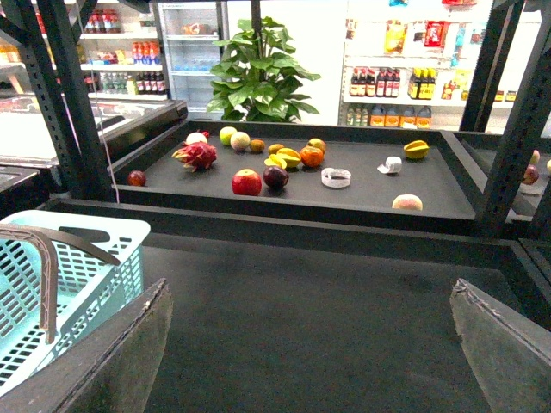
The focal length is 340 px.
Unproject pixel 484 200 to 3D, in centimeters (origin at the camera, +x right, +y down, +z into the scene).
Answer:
(47.8, -2.5, 77.9)

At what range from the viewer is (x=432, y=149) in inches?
56.50

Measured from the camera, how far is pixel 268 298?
72.6cm

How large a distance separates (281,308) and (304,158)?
72.4 centimetres

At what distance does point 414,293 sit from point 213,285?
436mm

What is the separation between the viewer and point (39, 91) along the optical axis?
82.0 cm

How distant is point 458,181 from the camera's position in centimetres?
116.4

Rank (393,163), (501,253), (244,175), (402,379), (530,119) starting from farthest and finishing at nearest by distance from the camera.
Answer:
(393,163)
(244,175)
(501,253)
(530,119)
(402,379)

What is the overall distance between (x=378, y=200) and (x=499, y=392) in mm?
1035

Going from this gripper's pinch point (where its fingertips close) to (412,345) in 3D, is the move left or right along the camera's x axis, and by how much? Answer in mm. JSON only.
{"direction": "right", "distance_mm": 243}

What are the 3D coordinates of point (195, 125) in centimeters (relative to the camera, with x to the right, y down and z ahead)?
(-38.8, -41.6, 166.1)

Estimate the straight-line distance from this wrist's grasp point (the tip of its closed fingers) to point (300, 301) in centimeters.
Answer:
64.1

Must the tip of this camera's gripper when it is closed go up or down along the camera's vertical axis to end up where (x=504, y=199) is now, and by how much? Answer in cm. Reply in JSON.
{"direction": "up", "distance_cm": 4.8}

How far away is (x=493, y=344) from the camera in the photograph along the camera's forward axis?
0.264 feet

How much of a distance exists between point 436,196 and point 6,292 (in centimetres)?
114.0

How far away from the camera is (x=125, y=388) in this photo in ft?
0.24

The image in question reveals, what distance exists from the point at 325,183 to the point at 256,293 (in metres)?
0.56

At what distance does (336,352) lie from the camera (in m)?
0.61

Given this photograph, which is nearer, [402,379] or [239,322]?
[402,379]

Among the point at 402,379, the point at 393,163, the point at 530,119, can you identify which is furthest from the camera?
the point at 393,163

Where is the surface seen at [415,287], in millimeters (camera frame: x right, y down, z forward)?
(303, 167, 741)

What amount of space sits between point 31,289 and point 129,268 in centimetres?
26.5

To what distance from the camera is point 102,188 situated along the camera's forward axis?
0.97 m

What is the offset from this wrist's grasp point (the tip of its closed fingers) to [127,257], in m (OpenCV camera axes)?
(-0.246, 0.053, 0.449)

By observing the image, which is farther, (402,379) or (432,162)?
(432,162)

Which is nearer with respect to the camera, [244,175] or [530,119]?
[530,119]

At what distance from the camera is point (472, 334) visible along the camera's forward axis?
0.290 feet
